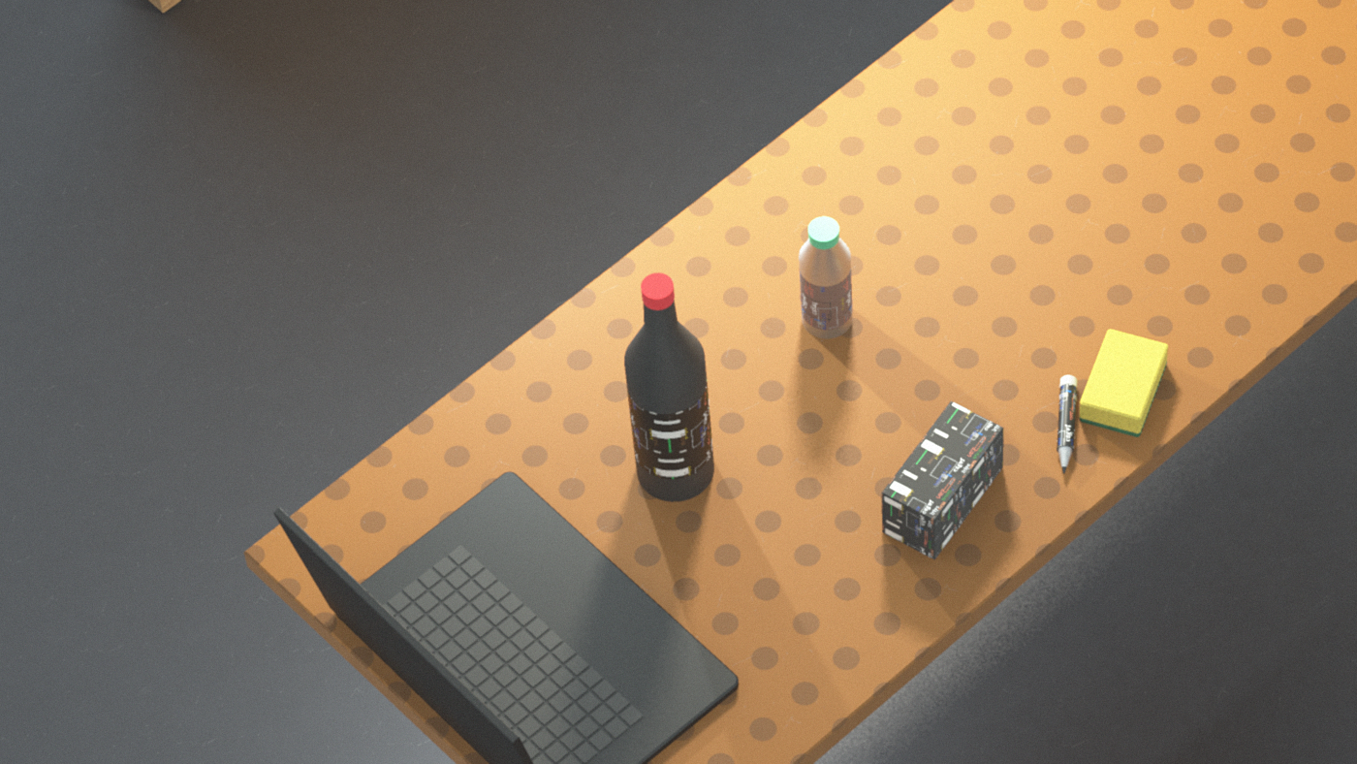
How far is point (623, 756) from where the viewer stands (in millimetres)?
3652

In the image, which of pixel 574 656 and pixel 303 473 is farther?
pixel 303 473

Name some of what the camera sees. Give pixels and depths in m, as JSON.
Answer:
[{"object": "sponge", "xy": [1123, 383], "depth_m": 3.836}, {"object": "bottle", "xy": [825, 280], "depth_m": 3.848}]

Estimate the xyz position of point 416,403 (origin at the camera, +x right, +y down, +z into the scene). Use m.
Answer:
(-0.317, 0.026, 4.781)

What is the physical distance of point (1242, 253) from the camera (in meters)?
3.959

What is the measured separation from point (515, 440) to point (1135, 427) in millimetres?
605

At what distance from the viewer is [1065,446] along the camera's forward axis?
381.9 centimetres

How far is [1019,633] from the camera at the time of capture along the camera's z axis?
454.9cm

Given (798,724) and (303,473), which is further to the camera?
(303,473)

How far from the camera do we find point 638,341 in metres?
3.665

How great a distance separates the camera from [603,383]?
3.911 metres

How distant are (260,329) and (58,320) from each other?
25.3cm

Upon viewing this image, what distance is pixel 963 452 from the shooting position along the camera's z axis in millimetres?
3756

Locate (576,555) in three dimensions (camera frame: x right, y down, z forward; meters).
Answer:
(-0.098, 0.166, 3.782)

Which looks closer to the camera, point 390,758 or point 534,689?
point 534,689

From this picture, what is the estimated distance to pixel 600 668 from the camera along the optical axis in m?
3.708

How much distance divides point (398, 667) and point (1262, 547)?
1.315 metres

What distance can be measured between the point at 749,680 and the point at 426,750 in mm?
883
